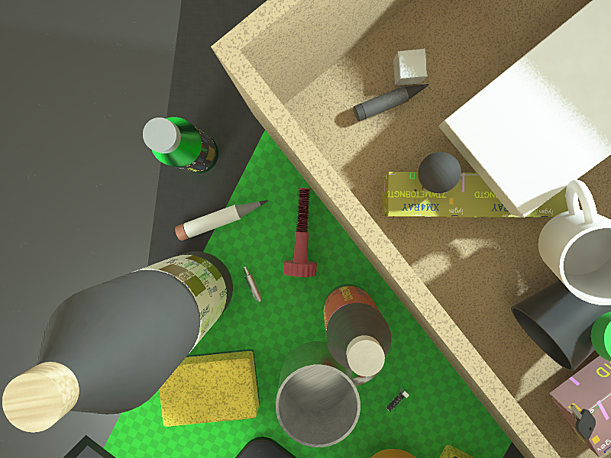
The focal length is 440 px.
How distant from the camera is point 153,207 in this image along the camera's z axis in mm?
1199

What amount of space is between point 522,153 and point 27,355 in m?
1.345

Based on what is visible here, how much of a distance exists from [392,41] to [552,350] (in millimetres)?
402

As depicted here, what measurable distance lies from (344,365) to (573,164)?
0.957 ft

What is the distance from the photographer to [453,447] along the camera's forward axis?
20.76 inches

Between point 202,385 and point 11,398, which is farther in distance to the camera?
point 202,385

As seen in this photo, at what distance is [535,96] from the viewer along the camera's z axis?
420 millimetres

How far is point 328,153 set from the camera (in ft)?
1.688

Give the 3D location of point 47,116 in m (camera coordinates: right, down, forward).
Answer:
(-0.704, -0.308, 1.190)

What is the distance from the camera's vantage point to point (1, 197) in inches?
47.36

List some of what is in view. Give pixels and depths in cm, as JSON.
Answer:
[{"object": "sponge", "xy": [211, 388], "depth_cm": 49.7}, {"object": "bottle", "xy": [180, 144], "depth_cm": 40.4}, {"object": "plug", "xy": [253, 285], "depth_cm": 51.5}, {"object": "bolt", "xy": [398, 398], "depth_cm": 52.1}]

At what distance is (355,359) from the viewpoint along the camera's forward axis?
0.353 meters

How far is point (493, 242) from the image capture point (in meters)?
0.517

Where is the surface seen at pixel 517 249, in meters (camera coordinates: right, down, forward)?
(0.251, 0.024, 0.517)

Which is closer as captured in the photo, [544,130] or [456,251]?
[544,130]

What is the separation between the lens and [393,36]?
1.662ft

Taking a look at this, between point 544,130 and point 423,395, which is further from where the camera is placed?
point 423,395

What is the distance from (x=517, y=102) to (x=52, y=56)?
1.220 m
